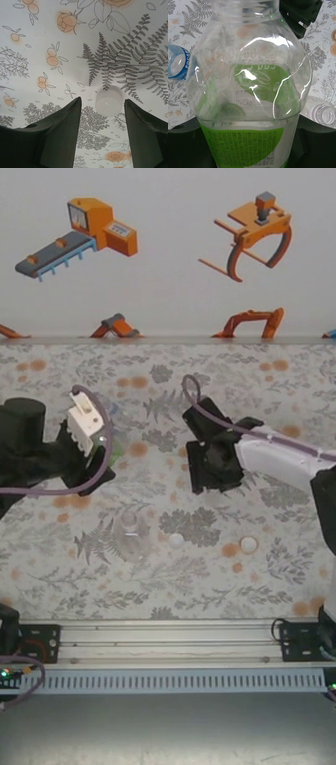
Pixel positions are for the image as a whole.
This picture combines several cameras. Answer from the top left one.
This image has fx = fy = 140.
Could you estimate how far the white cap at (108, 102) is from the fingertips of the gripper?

0.7 inches

